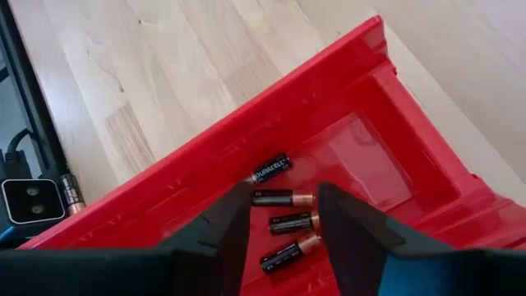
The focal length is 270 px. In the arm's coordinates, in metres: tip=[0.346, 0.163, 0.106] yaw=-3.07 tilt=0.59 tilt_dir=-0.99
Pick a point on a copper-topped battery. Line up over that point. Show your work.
Copper-topped battery: pixel (267, 197)
Where the gripper would land: (317, 191)
Error right in the image ≈ -0.036 m
Error up in the image ≈ -0.005 m
Image right, in the arm's axes = (cos(yaw), sin(yaw)) = (cos(-3.07), sin(-3.07)) = (-0.997, -0.072)
Image up, in the arm's axes = (-sin(yaw), cos(yaw)) = (0.072, -0.997)
Move = error right * image right + error up * image up = -0.036 * (-0.997, -0.072) + (-0.005) * (0.072, -0.997) = (0.036, 0.008) m
Goal = tip + move = (0.346, 0.163) + (0.036, 0.008) = (0.382, 0.171) m
Distance to move = sqrt(0.036^2 + 0.008^2) = 0.037 m
Lined up to begin with (within 0.02 m)? 0.037 >= 0.02, so no
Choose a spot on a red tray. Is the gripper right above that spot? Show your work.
Red tray: pixel (339, 116)
Where the gripper would land: (317, 191)
Error right in the image ≈ 0.018 m
Error up in the image ≈ 0.058 m
Image right, in the arm's axes = (cos(yaw), sin(yaw)) = (cos(-3.07), sin(-3.07)) = (-0.997, -0.072)
Image up, in the arm's axes = (-sin(yaw), cos(yaw)) = (0.072, -0.997)
Move = error right * image right + error up * image up = 0.018 * (-0.997, -0.072) + 0.058 * (0.072, -0.997) = (-0.014, -0.059) m
Goal = tip + move = (0.346, 0.163) + (-0.014, -0.059) = (0.332, 0.104) m
Distance to move = sqrt((-0.014)^2 + (-0.059)^2) = 0.061 m
Lined up (within 0.02 m)? 0.061 >= 0.02, so no
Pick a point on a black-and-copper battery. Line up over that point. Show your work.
Black-and-copper battery: pixel (289, 253)
Where the gripper would land: (317, 191)
Error right in the image ≈ -0.020 m
Error up in the image ≈ -0.046 m
Image right, in the arm's axes = (cos(yaw), sin(yaw)) = (cos(-3.07), sin(-3.07)) = (-0.997, -0.072)
Image up, in the arm's axes = (-sin(yaw), cos(yaw)) = (0.072, -0.997)
Move = error right * image right + error up * image up = -0.020 * (-0.997, -0.072) + (-0.046) * (0.072, -0.997) = (0.017, 0.047) m
Goal = tip + move = (0.346, 0.163) + (0.017, 0.047) = (0.363, 0.210) m
Distance to move = sqrt(0.017^2 + 0.047^2) = 0.050 m
Lined up to begin with (within 0.02 m)? 0.050 >= 0.02, so no
